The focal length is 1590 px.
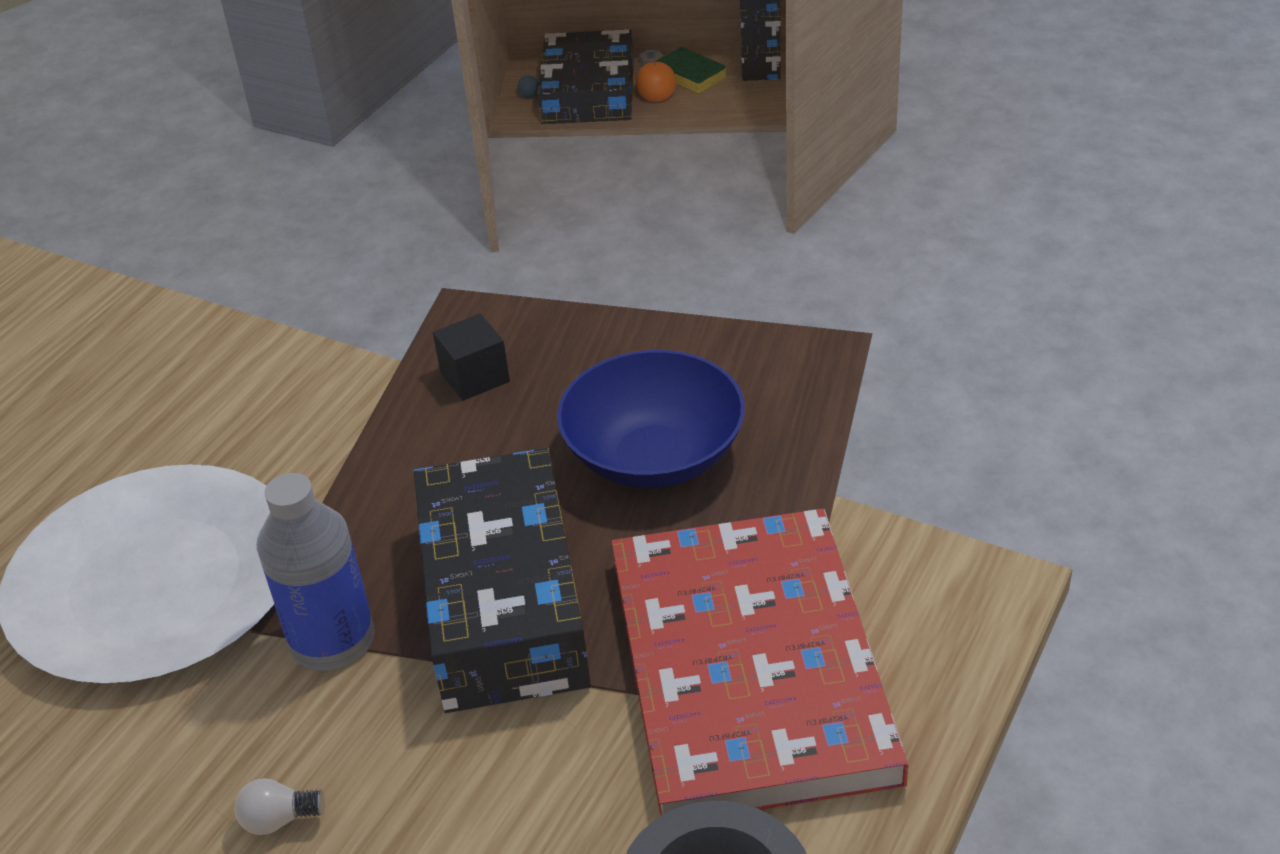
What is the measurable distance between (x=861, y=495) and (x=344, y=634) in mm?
1110

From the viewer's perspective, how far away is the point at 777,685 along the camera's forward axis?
1.038 meters

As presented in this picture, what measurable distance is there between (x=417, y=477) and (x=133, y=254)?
1624mm

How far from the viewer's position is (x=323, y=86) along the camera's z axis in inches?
107.55

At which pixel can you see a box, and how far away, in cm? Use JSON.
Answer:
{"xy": [498, 582], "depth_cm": 107.2}

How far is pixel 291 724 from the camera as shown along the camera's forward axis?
1.073 metres

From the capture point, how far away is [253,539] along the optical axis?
3.904ft

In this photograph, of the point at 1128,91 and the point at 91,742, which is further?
the point at 1128,91

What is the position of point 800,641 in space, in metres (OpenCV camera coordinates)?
(0.107, 0.143, 1.064)

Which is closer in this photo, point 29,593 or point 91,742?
point 91,742

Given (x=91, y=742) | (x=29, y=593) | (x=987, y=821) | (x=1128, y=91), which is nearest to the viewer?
(x=91, y=742)

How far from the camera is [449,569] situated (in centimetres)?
108.4

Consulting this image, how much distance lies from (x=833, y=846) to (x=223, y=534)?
52.0 centimetres

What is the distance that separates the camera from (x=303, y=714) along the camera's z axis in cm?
107.9

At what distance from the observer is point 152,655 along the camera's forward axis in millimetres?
1109

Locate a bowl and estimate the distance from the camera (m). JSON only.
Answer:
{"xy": [651, 417], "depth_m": 1.270}

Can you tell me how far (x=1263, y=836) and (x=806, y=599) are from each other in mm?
848

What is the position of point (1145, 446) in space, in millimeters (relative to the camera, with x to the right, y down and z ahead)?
(671, 26, 2114)

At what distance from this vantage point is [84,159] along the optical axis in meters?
2.831
